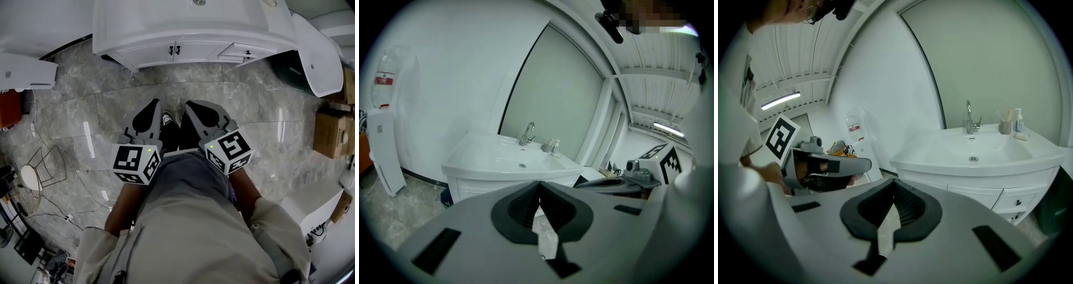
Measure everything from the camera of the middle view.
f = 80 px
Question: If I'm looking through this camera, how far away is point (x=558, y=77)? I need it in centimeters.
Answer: 95.8 cm or so.

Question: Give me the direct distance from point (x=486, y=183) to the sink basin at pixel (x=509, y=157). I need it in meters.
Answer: Looks like 0.372 m.

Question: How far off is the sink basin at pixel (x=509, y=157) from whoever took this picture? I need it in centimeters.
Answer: Estimated at 71.9 cm.

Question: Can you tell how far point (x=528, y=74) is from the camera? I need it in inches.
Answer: 31.5 in or so.

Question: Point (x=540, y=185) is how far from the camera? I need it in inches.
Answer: Its depth is about 4.2 in.

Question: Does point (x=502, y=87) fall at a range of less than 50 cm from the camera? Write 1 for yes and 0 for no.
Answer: 0

